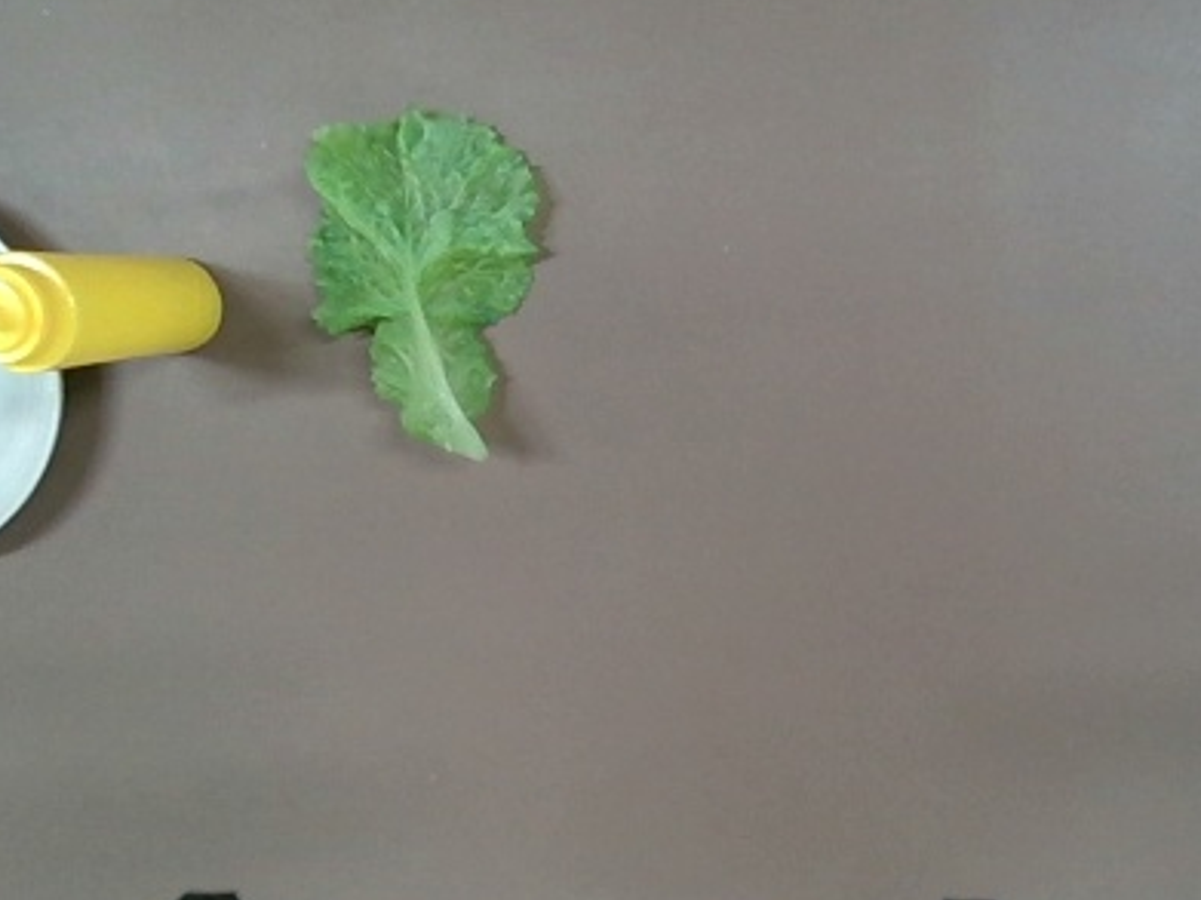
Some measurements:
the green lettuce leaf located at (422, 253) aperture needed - 10.4 centimetres
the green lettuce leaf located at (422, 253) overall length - 15.6 centimetres
